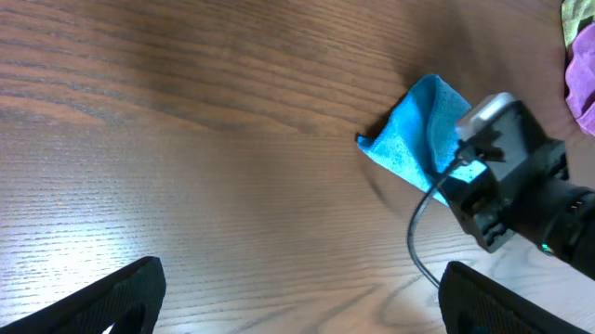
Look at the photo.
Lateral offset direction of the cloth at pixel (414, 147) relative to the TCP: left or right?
Right.
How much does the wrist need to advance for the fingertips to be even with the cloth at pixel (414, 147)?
Approximately 24 cm.
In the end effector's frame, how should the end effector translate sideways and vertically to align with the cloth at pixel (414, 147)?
Right 13 cm / down 6 cm.
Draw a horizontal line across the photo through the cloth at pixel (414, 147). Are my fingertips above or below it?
Below.
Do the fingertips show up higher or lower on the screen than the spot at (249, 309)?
Higher.
